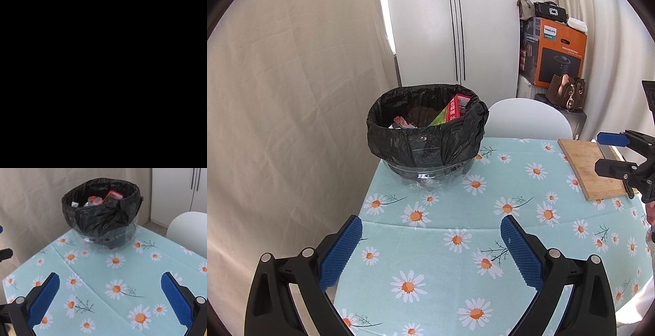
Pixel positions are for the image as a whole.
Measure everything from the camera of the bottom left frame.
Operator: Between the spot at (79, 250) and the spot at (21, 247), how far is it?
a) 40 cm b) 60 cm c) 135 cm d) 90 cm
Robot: a
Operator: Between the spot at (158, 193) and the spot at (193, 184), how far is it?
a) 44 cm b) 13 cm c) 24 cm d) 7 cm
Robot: a
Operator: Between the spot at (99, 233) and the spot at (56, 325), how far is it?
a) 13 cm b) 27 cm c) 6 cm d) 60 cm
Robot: b
